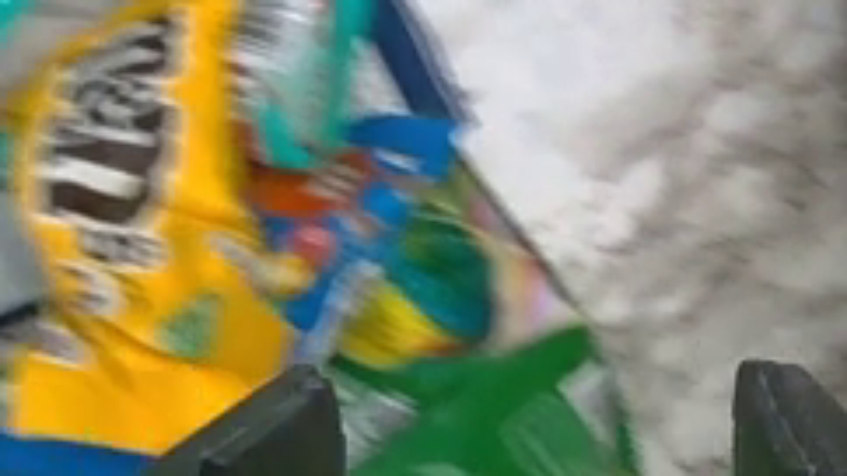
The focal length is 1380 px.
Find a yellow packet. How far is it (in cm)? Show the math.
Location: (124, 166)
Opposite edges: (21, 211), (249, 214)
Size in pixels = sqrt((249 - 21)**2 + (214 - 211)**2) = 228 px
Real size ~ 4.3 cm
Depth = focal length * real size / size in pixels = 1380 * 4.3 / 228 = 26.0 cm
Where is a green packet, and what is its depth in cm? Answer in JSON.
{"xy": [491, 463], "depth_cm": 31.6}
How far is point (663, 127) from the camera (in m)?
0.414
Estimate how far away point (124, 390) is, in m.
0.243
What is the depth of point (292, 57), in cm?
32.4
